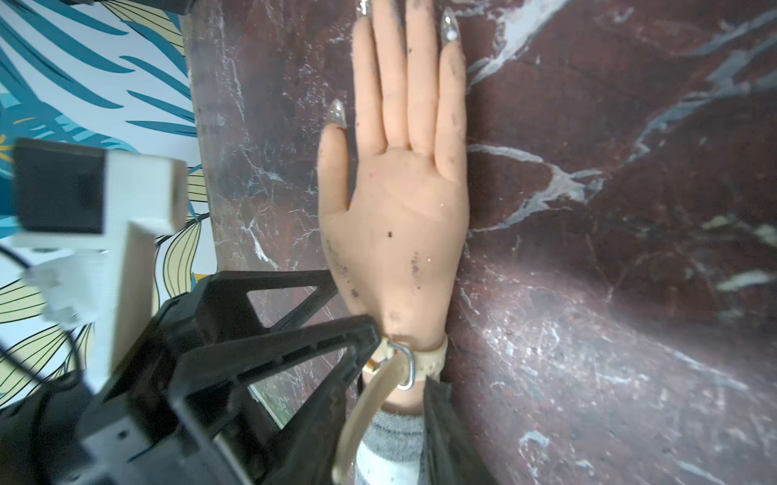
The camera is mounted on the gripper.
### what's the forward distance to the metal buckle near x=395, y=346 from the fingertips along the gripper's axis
0.036 metres

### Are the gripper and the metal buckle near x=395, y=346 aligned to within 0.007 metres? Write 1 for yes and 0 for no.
0

